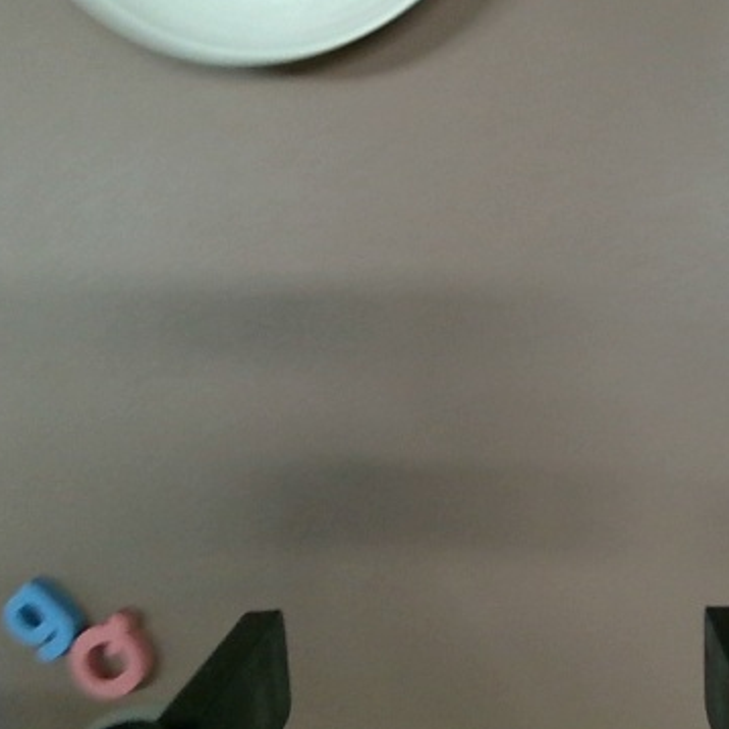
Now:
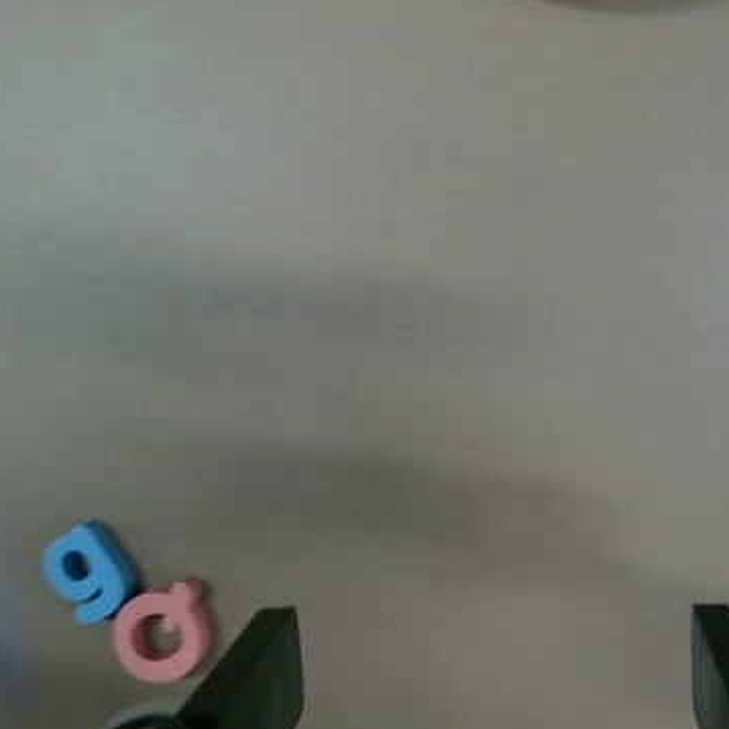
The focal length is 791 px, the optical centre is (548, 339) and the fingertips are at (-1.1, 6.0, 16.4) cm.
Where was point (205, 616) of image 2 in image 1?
[144, 638]
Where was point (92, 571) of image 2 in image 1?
[45, 618]
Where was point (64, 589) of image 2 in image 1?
[22, 637]
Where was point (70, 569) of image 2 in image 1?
[26, 619]
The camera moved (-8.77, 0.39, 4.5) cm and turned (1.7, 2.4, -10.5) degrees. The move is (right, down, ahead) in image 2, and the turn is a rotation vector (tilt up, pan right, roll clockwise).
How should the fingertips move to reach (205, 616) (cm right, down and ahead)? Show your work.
In image 1: (144, 638)
Lens distortion: small
With the camera's turn undone = (144, 638) rotated by (-1.7, -2.4, 10.5) degrees = (45, 588)
Disparity in x = 45 - 205 = -160 px
Pixels from centre = 45 - 548 = -503 px
Depth = (focal length * move right - pixels from centre * move ahead) / disparity = (791 * (-8.77) - (-503) * 4.5) / (-160) = (-6937.07 - (-2263.5)) / (-160) = -4673.57 / (-160) = 29.2 cm
Right of the camera ≈ -12.8 cm
Down from the camera ≈ 10.3 cm
From the fingertips = (right, down, depth) - fingertips = (-12.8, 10.3, 29.2) - (-1.1, 6.0, 16.4) = (-11.7, 4.3, 12.8) cm
If I closed now, would that point be between the fingertips? no
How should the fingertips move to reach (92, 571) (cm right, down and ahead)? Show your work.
In image 1: (45, 618)
Lens distortion: small
With the camera's turn undone = (45, 618) rotated by (-1.7, -2.4, 10.5) degrees = (-55, 550)
Disparity in x = -55 - 92 = -147 px
Pixels from centre = -55 - 548 = -603 px
Depth = (focal length * move right - pixels from centre * move ahead) / disparity = (791 * (-8.77) - (-603) * 4.5) / (-147) = (-6937.07 - (-2713.5)) / (-147) = -4223.57 / (-147) = 28.7 cm
Right of the camera ≈ -16.7 cm
Down from the camera ≈ 8.5 cm
From the fingertips = (right, down, depth) - fingertips = (-16.7, 8.5, 28.7) - (-1.1, 6.0, 16.4) = (-15.6, 2.5, 12.3) cm
If I closed now, would that point be between the fingertips? no
